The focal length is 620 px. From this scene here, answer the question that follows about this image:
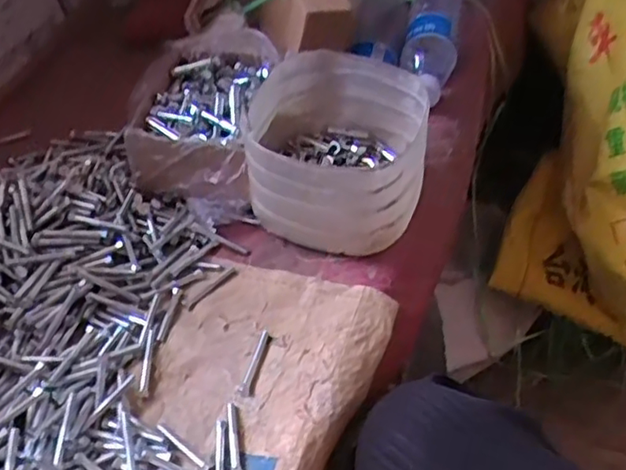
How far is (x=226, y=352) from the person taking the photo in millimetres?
514

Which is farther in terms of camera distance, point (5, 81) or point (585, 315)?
point (585, 315)

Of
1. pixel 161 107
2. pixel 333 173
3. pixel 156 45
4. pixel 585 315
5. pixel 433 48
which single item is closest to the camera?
pixel 333 173

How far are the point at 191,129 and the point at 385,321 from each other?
26.3 centimetres

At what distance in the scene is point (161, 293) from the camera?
22.07 inches

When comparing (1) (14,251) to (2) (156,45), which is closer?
(1) (14,251)

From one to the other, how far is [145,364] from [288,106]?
0.28m

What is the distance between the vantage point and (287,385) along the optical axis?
1.598 feet

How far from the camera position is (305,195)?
51.2cm

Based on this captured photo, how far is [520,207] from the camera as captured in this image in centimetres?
90.5

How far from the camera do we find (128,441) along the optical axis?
0.46m

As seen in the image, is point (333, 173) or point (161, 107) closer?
point (333, 173)

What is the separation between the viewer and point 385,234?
0.55 m

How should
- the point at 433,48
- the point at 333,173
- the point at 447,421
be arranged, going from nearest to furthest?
the point at 447,421 < the point at 333,173 < the point at 433,48

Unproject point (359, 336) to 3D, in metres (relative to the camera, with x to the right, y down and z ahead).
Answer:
(0.039, 0.084, 0.513)

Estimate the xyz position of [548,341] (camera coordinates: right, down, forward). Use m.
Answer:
(0.347, 0.157, 0.915)

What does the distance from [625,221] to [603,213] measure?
29 millimetres

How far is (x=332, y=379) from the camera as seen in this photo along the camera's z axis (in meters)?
0.49

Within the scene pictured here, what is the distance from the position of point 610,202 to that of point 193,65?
562mm

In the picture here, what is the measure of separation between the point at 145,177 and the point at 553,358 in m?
0.65

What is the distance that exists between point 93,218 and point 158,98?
0.14 meters

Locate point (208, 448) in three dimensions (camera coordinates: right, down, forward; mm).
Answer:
(-78, 159, 463)

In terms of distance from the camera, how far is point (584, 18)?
0.85 metres
